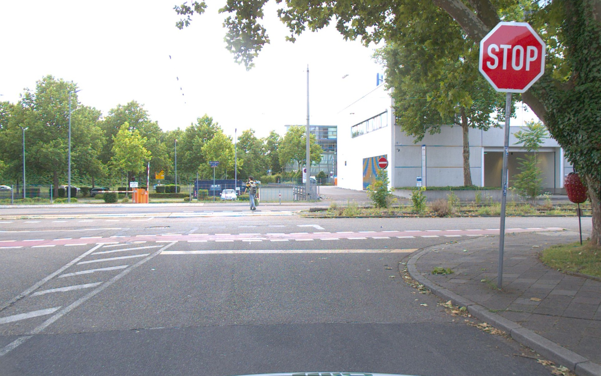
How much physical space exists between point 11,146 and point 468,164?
207ft

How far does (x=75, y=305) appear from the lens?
6.16 metres

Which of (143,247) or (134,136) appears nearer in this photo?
(143,247)

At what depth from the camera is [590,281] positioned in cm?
701

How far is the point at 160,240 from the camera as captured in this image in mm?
13017

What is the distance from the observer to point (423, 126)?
1479 inches

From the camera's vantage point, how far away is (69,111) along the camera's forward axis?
74.0 meters

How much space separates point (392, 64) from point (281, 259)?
193 inches

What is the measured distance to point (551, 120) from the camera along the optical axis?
31.6 ft

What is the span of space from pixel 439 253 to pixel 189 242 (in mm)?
6106

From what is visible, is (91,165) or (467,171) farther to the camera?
(91,165)

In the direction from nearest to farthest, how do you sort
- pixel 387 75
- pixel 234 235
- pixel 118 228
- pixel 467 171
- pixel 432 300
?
pixel 432 300
pixel 387 75
pixel 234 235
pixel 118 228
pixel 467 171

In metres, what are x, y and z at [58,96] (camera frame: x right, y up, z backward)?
(-36.19, 12.39, -73.94)

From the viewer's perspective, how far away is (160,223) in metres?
18.7

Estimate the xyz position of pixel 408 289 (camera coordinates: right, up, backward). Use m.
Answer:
(1.54, -1.48, -7.56)

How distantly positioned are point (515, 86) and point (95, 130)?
79.5 meters

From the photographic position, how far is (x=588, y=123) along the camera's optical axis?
8474mm

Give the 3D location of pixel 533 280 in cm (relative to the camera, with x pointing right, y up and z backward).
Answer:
(329, -131, -728)

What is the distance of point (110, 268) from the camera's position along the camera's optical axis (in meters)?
8.60

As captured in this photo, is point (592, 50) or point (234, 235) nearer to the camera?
point (592, 50)

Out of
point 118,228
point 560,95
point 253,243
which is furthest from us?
point 118,228

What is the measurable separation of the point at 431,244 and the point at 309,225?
561cm

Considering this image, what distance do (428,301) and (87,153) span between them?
76.1m
